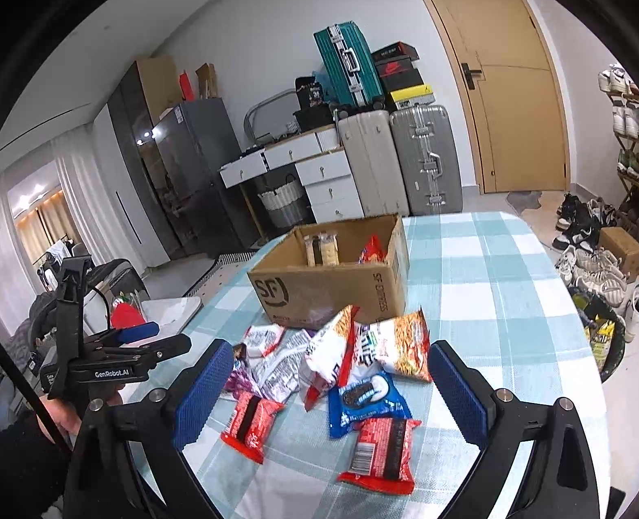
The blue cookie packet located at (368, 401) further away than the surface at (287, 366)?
No
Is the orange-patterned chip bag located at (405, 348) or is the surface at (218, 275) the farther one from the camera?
I'd go with the surface at (218, 275).
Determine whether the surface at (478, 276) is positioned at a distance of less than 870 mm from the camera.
Yes
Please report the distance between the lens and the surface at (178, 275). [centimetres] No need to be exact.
Around 265 cm.
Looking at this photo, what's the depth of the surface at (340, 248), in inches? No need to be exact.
Estimated at 19 in.
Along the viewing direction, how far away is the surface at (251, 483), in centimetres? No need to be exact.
The depth is 20 cm.
